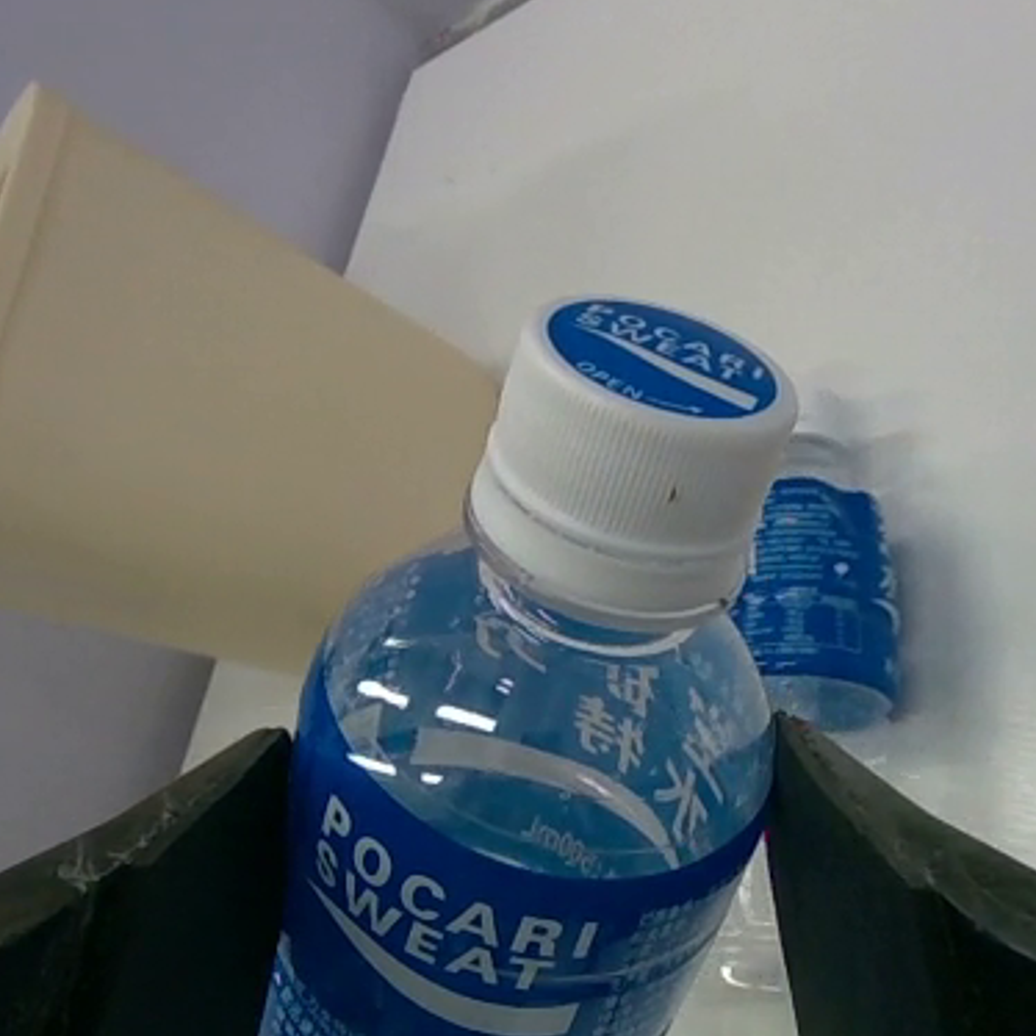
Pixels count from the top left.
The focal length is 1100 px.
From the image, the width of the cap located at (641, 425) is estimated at 29 millimetres.
